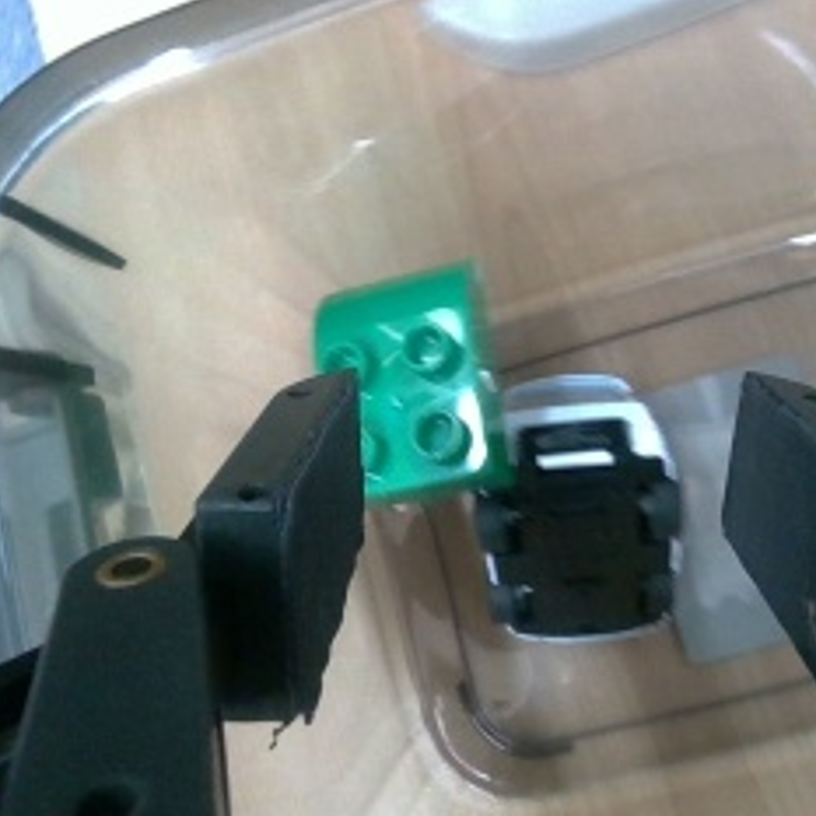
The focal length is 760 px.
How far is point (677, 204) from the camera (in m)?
0.21
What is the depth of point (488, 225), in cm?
21.9
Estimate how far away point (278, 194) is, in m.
0.23
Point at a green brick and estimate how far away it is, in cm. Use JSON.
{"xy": [418, 376], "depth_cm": 14.0}
